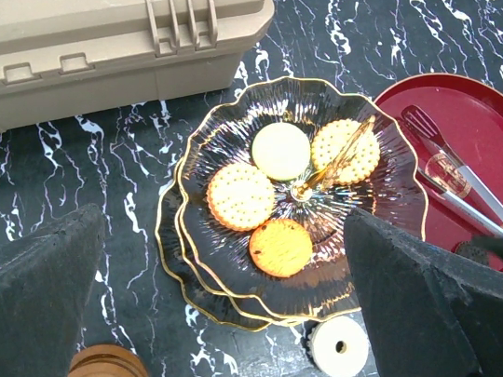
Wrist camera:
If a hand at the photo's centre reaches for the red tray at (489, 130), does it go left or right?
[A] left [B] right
B
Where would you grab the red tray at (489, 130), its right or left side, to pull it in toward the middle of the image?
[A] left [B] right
A
